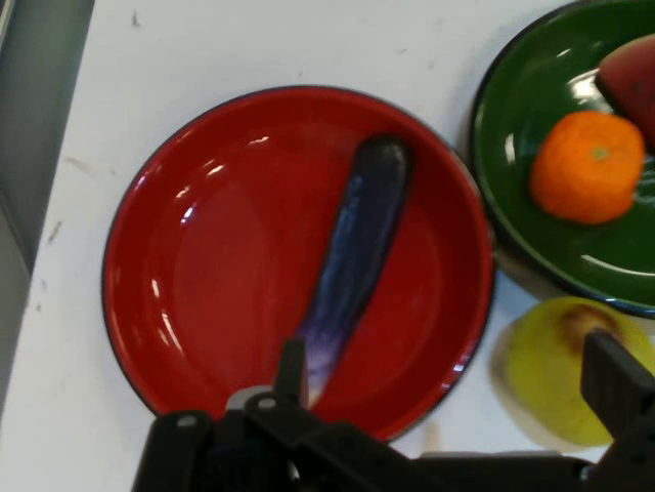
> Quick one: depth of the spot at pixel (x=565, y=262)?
I'd estimate 37 centimetres.
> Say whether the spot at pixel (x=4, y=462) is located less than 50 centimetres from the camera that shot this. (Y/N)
Y
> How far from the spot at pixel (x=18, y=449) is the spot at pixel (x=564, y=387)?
That's roughly 33 centimetres.
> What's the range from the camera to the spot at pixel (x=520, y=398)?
That's 36 centimetres.
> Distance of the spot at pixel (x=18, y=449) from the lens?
40 centimetres.
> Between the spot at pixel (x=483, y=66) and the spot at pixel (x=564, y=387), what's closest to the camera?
It's the spot at pixel (x=564, y=387).
